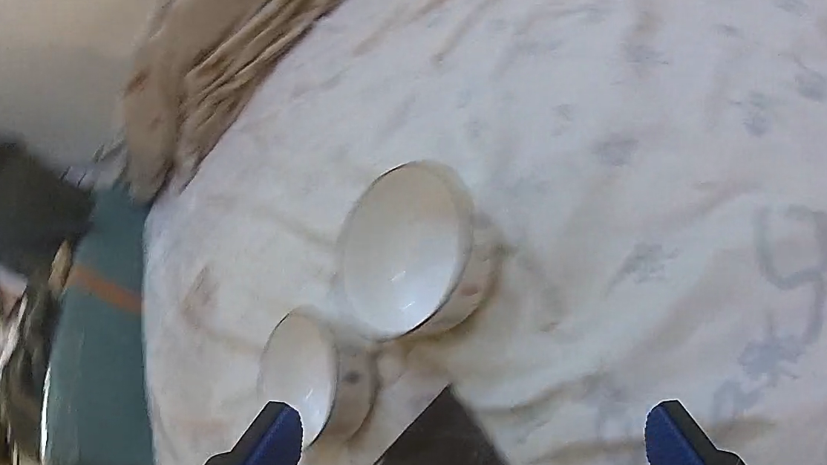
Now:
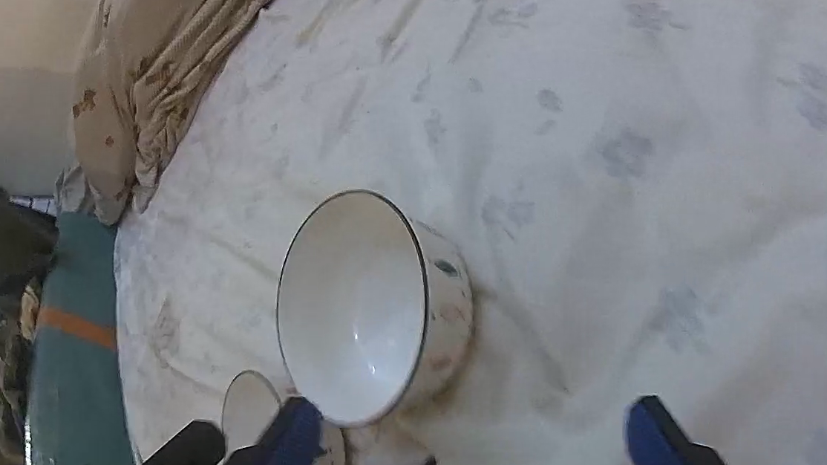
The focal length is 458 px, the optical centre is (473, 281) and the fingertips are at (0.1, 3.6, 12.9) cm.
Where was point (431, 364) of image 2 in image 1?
[463, 291]
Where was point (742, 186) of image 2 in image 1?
[696, 174]
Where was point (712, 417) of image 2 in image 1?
[667, 329]
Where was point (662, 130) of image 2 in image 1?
[642, 135]
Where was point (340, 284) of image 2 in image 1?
[397, 228]
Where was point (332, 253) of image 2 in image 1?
[393, 207]
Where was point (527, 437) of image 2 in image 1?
[530, 352]
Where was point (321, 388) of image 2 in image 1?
[372, 309]
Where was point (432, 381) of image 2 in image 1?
[463, 306]
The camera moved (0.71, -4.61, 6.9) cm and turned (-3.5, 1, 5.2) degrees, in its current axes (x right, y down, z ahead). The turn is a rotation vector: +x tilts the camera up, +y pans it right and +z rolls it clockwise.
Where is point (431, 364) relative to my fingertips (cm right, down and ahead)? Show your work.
In image 1: (463, 291)
Lens distortion: small
Without the rotation = (463, 291) rotated by (3.5, -1, -5.2) degrees = (455, 264)
Disparity in y = 264 − 364 = -100 px
Pixels from centre = 264 − 281 = -17 px
Depth = (focal length × move down − pixels from centre × move ahead) ÷ disparity = (458 × (-4.61) − (-17) × 6.9) ÷ (-100) = (-2111.38 − (-117.3)) ÷ (-100) = -1994.08 ÷ (-100) = 19.9 cm
Right of the camera = (x − centre x) × depth ÷ focal length = (431 − 473) × 19.9 ÷ 458 = -1.8 cm
Down from the camera = (y − centre y) × depth ÷ focal length = (364 − 281) × 19.9 ÷ 458 = 3.6 cm
Offset = (right, down, depth) − fingertips = (-1.8, 3.6, 19.9) − (0.1, 3.6, 12.9) = (-1.9, 0.0, 7.0) cm
Between the fingers? no
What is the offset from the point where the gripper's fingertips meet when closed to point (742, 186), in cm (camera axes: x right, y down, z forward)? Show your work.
In image 1: (696, 174)
Lens distortion: too large to triangulate
Depth ≈ 15.3 cm
Right of the camera ≈ 10.5 cm
Down from the camera ≈ -3.7 cm
Offset = (right, down, depth) − fingertips = (10.5, -3.7, 15.3) − (0.1, 3.6, 12.9) = (10.4, -7.3, 2.4) cm
Between the fingers? no
